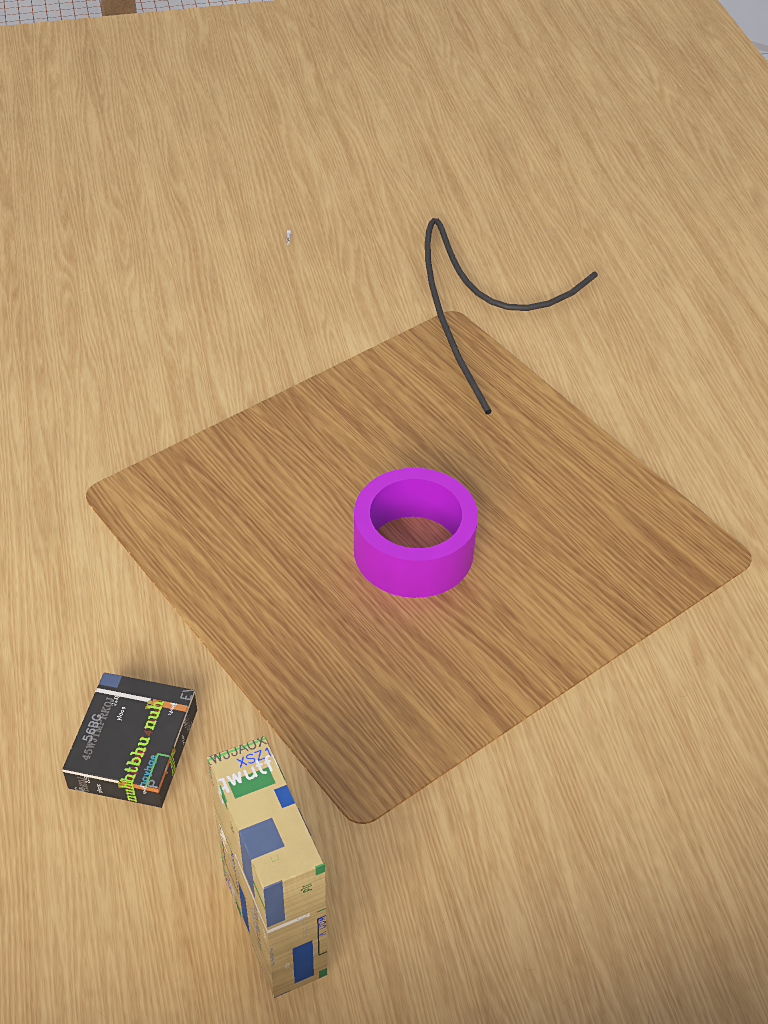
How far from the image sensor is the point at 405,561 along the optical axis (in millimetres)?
1064

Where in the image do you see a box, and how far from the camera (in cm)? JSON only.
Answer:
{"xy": [270, 865], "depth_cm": 76.8}

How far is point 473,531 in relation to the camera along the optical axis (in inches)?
42.66

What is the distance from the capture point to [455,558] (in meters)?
1.077

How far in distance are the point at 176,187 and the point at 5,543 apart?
0.524 meters

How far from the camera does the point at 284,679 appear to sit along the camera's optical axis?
1041 mm

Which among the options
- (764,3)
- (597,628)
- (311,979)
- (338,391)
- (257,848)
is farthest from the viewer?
(764,3)

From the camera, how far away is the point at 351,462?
1.198m

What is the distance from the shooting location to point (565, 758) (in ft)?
3.291

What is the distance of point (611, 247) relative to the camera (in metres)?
1.420

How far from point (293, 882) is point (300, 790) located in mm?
212

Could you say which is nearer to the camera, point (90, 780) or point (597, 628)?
point (90, 780)

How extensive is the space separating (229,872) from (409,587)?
11.49 inches

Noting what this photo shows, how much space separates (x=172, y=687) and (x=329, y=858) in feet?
0.575

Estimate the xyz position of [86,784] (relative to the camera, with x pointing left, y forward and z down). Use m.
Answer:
(0.215, 0.965, 0.197)

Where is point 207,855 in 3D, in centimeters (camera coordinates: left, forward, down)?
(12.5, 94.4, 24.3)

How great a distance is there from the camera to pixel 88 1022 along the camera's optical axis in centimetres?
86.4

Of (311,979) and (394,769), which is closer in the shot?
(311,979)
